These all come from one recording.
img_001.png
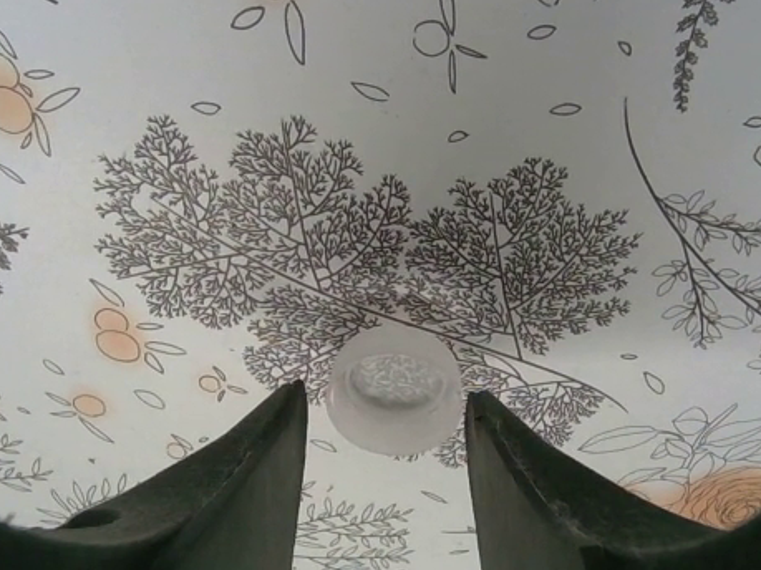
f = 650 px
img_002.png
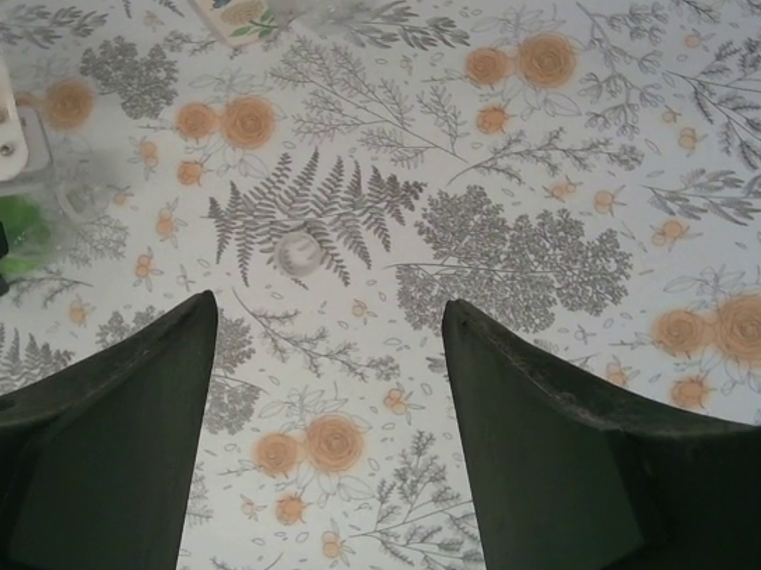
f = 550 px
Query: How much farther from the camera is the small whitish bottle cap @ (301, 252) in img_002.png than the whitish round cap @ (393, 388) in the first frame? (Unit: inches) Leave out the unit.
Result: 9.2
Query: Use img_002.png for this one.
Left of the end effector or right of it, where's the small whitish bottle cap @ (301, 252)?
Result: left
